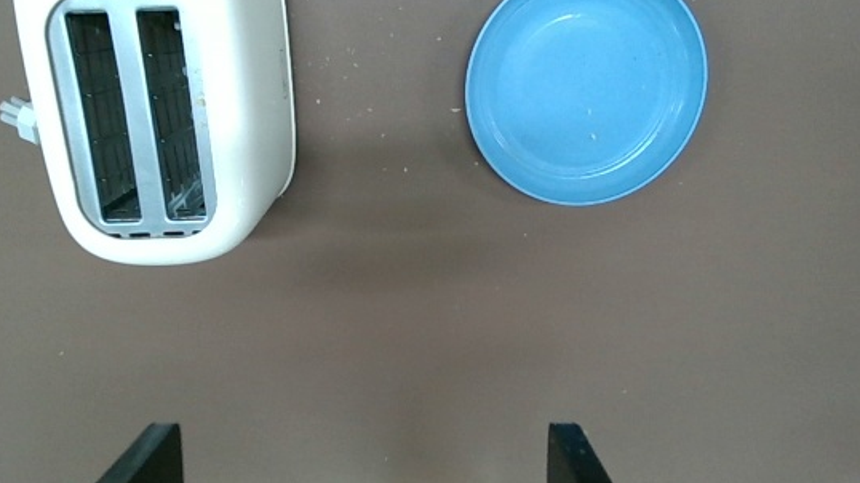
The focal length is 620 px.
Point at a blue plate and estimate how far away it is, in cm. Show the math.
Location: (587, 82)
Edge pixels: (465, 83), (707, 83)
Span in the image = 707 - 465 = 242 px
True span ~ 19.8 cm
Distance from the camera = focal length * true span / span in the image = 620 * 19.8 / 242 = 50.7 cm
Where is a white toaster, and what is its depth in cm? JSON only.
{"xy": [154, 82], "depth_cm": 37.9}
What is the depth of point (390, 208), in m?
0.560
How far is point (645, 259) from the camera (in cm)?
57.6
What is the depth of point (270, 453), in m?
0.640
